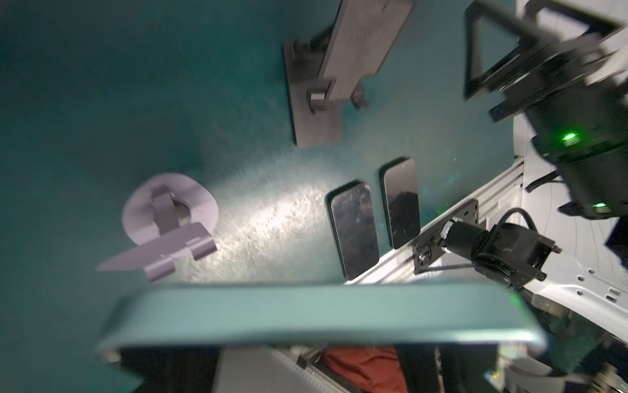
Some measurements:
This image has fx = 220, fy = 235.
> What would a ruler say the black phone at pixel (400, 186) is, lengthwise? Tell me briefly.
0.147 m or so.
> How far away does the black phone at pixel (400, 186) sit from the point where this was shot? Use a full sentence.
The camera is 0.369 m from the black phone at pixel (400, 186).
